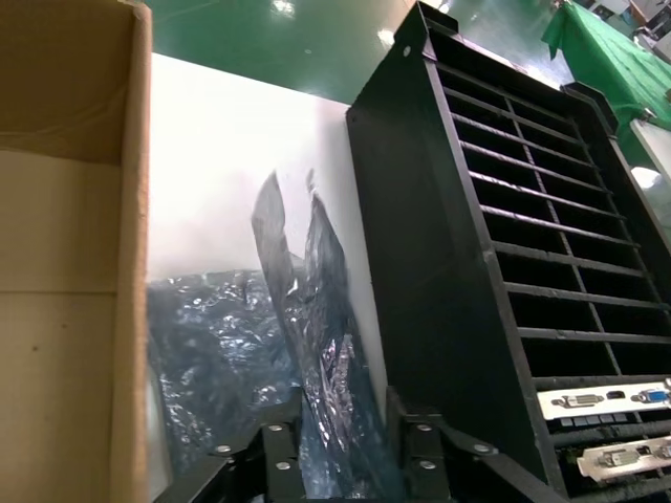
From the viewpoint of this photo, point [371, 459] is 33.3 centimeters away.
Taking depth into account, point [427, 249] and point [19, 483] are 32.5 centimeters apart.
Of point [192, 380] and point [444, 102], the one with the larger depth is point [444, 102].
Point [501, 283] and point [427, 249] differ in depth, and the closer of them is point [501, 283].
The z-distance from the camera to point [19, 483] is 24.1 centimeters.
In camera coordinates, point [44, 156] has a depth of 33.2 centimeters.
